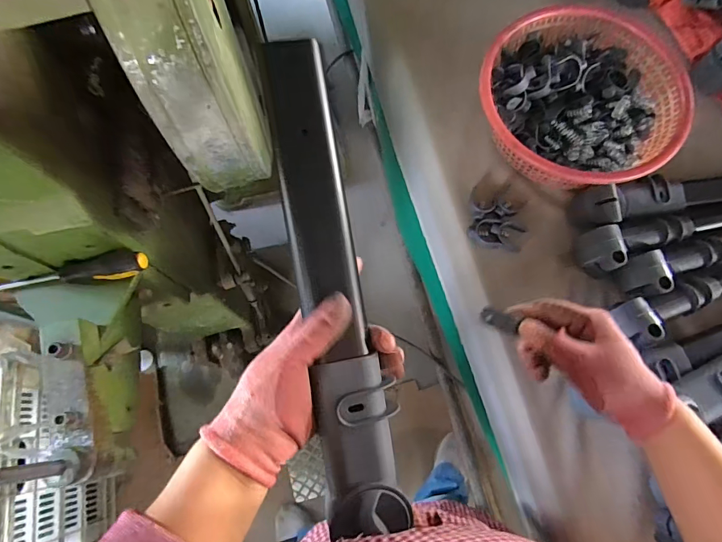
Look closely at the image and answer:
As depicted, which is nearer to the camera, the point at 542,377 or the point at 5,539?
the point at 542,377

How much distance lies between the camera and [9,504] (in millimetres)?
891

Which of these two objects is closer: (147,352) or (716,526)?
(716,526)

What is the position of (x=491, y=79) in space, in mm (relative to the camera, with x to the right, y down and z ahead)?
(199, -288, 654)

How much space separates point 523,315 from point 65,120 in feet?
1.74

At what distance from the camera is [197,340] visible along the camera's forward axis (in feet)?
3.74

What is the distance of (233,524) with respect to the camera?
28.2 centimetres

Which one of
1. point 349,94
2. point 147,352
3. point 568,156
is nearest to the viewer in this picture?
point 568,156

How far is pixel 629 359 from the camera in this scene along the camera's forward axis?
1.154 ft

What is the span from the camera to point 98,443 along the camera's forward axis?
488mm

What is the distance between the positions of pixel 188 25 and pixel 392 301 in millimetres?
1206

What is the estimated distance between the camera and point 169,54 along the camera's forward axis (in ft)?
1.22

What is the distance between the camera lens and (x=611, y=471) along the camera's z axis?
0.53m

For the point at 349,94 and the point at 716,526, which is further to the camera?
the point at 349,94

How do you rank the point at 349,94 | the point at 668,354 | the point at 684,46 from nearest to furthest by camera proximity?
1. the point at 668,354
2. the point at 684,46
3. the point at 349,94

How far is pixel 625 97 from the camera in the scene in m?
0.65

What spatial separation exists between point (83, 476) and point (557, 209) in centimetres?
72.0

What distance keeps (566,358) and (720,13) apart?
86.1cm

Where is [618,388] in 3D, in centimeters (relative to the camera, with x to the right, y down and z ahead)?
(21.2, 9.7, 34.0)

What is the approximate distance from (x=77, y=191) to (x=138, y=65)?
0.19 meters

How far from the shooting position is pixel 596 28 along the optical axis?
0.68 m

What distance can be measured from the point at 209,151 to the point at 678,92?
67.8cm

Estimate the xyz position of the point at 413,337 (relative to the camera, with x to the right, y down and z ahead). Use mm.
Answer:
(187, 236, 1489)
